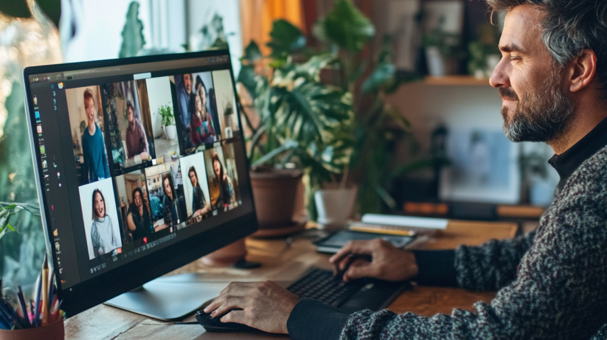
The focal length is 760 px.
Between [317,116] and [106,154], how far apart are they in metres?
0.92

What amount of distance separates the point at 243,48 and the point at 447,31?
136 centimetres

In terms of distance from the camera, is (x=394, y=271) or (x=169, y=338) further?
(x=394, y=271)

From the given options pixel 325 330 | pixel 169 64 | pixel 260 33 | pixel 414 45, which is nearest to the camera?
pixel 325 330

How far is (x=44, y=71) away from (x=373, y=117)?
2.29 m

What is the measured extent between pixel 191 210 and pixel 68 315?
0.34 m

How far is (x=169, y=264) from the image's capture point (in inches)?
51.5

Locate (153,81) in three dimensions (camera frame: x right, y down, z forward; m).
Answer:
(-0.25, -0.15, 1.29)

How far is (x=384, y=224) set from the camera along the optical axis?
1.92 meters

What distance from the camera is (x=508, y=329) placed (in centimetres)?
94

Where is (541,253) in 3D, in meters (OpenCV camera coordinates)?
(0.30, 0.11, 0.94)

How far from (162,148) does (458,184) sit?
238 centimetres

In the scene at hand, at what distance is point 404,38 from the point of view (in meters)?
3.43

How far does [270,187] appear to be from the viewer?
1.80m

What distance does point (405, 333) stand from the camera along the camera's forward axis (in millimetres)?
1038

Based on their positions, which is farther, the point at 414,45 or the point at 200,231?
the point at 414,45

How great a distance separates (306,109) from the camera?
2.01 metres

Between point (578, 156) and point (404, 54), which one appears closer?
point (578, 156)

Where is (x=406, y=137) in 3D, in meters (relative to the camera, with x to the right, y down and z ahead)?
(0.49, -0.15, 3.52)

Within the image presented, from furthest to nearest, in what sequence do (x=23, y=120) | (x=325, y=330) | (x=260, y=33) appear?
(x=260, y=33) > (x=23, y=120) > (x=325, y=330)

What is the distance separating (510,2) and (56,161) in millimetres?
782

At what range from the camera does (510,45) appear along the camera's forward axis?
4.13 feet

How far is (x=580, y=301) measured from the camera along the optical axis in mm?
922
